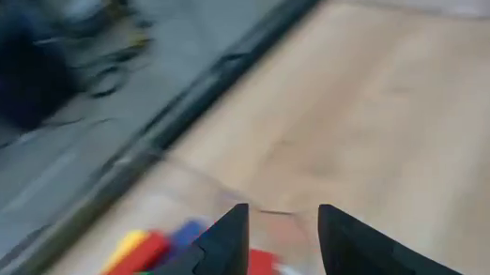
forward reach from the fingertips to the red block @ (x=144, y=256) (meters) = 0.131
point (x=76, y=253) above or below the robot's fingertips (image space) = below
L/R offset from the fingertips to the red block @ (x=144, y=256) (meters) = left: 0.109
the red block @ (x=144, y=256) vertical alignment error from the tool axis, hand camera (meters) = down: 0.111
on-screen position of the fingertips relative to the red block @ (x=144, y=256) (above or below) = above
